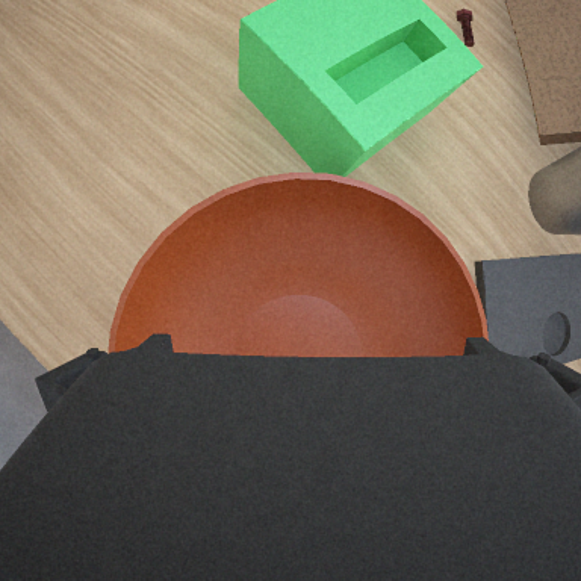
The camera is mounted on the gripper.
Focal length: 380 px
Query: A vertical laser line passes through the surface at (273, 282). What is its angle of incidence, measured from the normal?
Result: 7°
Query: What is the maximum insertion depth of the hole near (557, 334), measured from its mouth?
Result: 6 millimetres
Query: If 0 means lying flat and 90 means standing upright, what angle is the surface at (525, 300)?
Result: 0°
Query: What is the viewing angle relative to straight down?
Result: 7°
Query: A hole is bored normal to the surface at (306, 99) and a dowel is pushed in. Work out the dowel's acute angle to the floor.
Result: 1°
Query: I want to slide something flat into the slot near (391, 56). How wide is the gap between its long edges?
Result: 21 millimetres
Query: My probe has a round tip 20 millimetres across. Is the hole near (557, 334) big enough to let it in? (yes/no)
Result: yes
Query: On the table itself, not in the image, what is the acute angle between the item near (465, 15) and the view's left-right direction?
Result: 89°
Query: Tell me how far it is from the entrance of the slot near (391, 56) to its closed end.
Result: 22 millimetres
